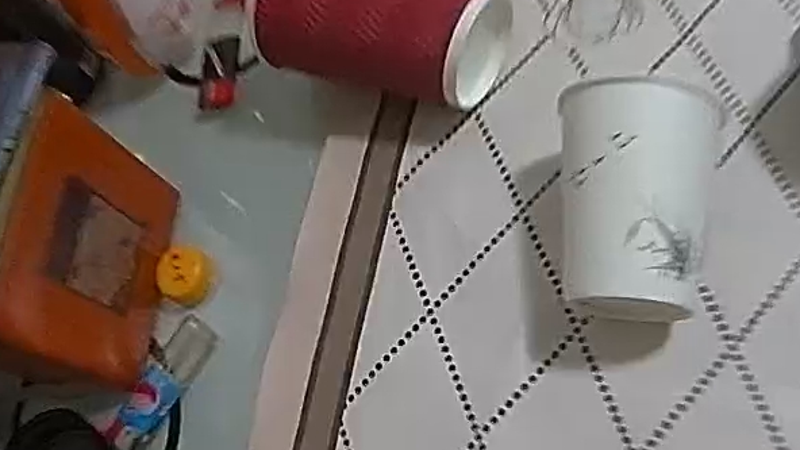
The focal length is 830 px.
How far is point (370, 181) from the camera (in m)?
0.410
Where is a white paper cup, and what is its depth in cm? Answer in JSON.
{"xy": [637, 164], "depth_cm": 31.2}
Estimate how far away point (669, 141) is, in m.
0.313
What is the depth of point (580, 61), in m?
0.406
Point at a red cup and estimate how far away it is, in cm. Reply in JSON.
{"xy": [343, 6], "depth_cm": 36.7}
